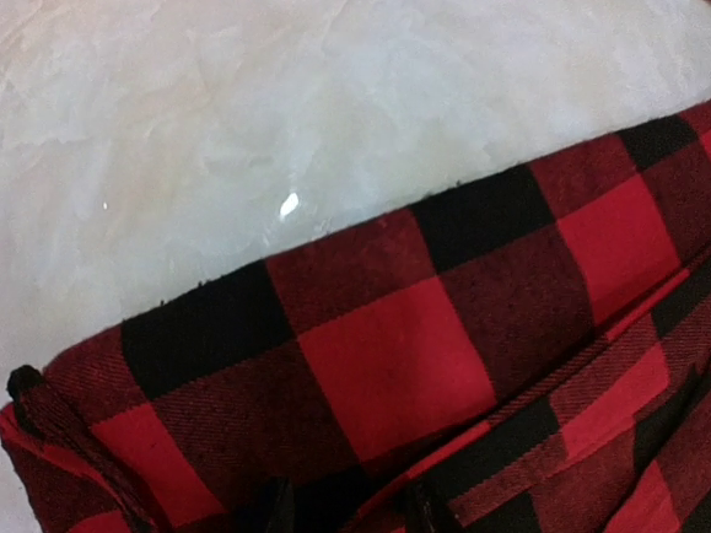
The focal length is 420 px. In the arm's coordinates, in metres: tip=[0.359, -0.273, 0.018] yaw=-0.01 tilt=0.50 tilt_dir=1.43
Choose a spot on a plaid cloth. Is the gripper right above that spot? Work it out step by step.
Plaid cloth: at (518, 343)
Spot straight below the gripper: (347, 485)
Offset right in the image: about 0.046 m
Offset up in the image: about 0.037 m
Image right, in the arm's axes = (cos(yaw), sin(yaw)) = (cos(-0.01), sin(-0.01)) = (1.000, -0.010)
Image up, in the arm's axes = (-sin(yaw), cos(yaw)) = (0.010, 1.000)
Move = offset right * image right + offset up * image up = 0.046 * (1.000, -0.010) + 0.037 * (0.010, 1.000) = (0.046, 0.037) m
Target = tip + move = (0.359, -0.273) + (0.046, 0.037) = (0.405, -0.236) m
Length of the move = sqrt(0.046^2 + 0.037^2) = 0.059 m
Lined up (within 0.02 m)? 0.059 >= 0.02, so no
